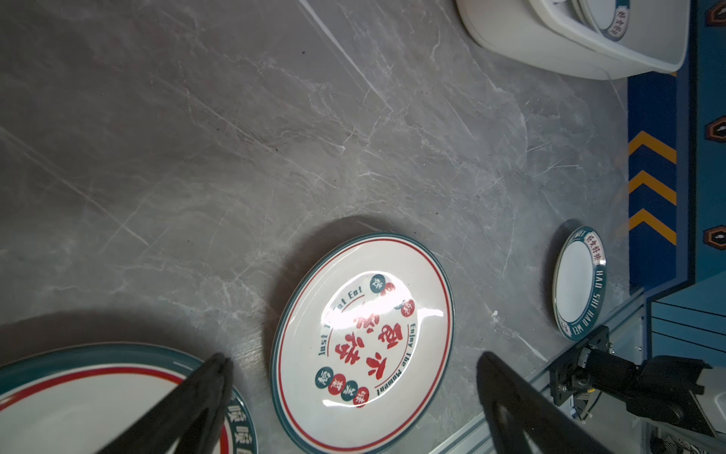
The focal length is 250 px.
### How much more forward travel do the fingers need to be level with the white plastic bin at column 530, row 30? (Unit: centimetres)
approximately 25 cm

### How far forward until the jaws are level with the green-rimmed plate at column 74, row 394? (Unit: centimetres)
approximately 4 cm

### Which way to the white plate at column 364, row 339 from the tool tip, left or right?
right

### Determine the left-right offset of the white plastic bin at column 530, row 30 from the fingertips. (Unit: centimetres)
19 cm to the right

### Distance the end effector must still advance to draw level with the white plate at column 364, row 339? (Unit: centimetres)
approximately 12 cm

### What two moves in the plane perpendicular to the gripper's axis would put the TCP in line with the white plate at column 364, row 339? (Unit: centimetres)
1 cm to the right, 12 cm down

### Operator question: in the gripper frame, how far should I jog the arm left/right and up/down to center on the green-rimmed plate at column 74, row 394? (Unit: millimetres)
170 mm to the left, 70 mm down

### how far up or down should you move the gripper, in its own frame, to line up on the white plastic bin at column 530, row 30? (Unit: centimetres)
14 cm up

